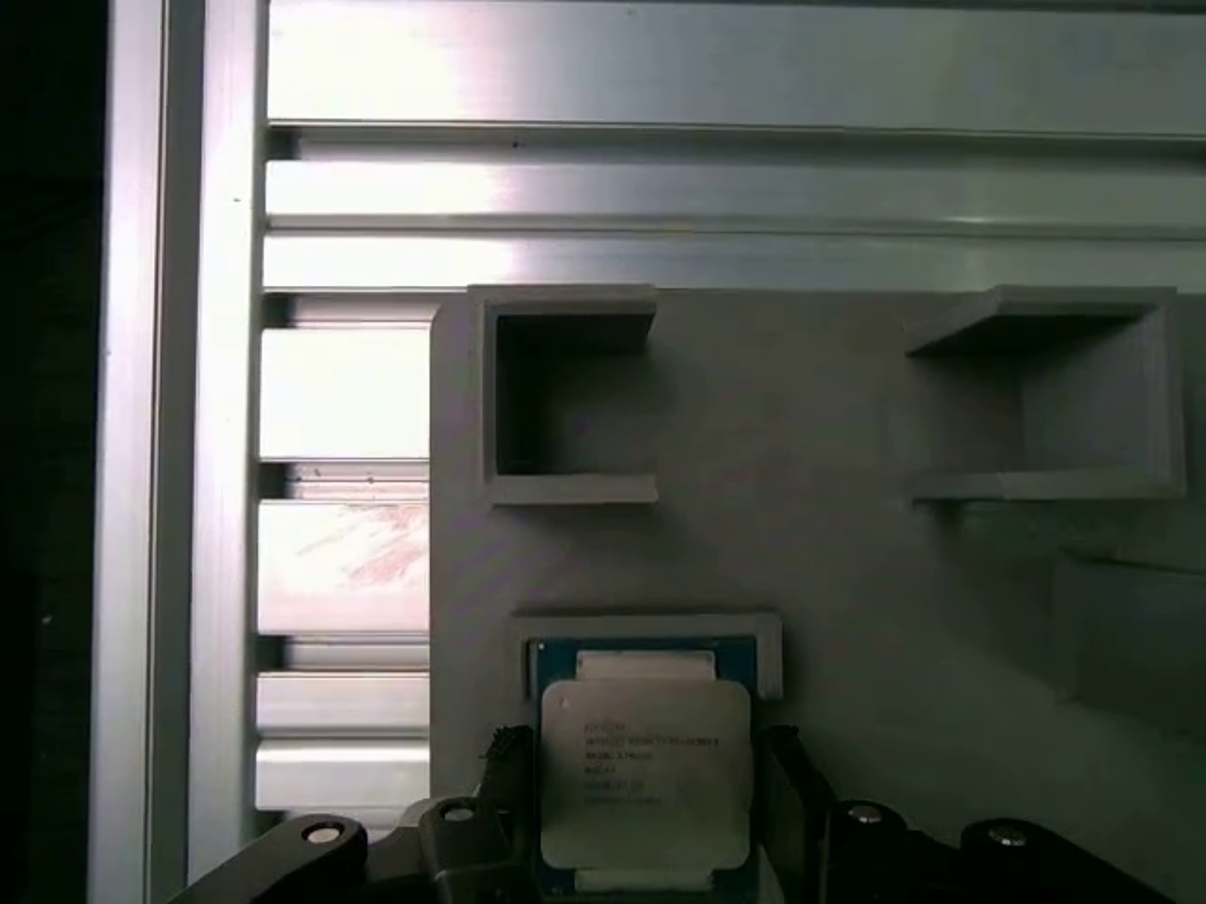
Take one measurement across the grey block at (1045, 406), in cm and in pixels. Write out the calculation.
Actual size: about 3.8 cm
Edge pixels: (1044, 288), (1047, 499)
Size in the image = sqrt((1047 - 1044)^2 + (499 - 288)^2) = 211 px
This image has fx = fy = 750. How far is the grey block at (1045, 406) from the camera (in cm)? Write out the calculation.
Depth = focal length * actual size / size in the image = 750 * 3.8 / 211 = 13.5 cm
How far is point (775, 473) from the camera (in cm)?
16.9
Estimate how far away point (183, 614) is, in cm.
17.2
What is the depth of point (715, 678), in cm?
15.3
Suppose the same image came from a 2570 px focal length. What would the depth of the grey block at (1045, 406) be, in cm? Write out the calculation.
Depth = focal length * actual size / size in the image = 2570 * 3.8 / 211 = 46.3 cm
